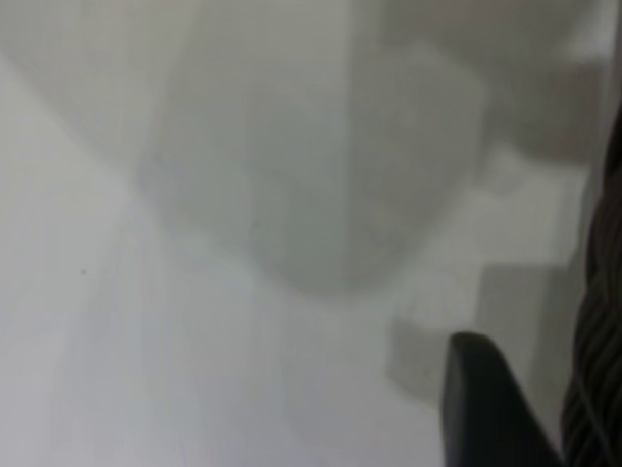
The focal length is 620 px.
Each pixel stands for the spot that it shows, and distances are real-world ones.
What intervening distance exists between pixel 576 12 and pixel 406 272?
0.306 ft

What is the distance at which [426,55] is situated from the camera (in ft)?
0.655

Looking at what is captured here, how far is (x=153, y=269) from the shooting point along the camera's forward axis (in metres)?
0.260

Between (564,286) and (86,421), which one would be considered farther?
(86,421)

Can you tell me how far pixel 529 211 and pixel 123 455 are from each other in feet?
0.657

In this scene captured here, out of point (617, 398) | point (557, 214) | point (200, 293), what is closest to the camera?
point (617, 398)

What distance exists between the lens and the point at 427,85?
0.658 feet

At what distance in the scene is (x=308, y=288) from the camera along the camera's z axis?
229 millimetres

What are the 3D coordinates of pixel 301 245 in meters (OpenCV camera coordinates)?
(-0.004, 0.004, 0.228)

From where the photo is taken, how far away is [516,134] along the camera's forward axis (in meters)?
0.191

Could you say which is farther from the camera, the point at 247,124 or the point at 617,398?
the point at 247,124

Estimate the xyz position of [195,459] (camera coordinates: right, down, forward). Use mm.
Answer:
(-48, 94, 262)

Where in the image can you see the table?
[234, 240]

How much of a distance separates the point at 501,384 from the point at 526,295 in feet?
0.324

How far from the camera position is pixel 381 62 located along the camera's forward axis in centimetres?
20.6

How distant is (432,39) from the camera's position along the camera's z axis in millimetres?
198

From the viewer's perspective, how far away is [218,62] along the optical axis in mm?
234

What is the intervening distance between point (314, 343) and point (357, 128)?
80mm
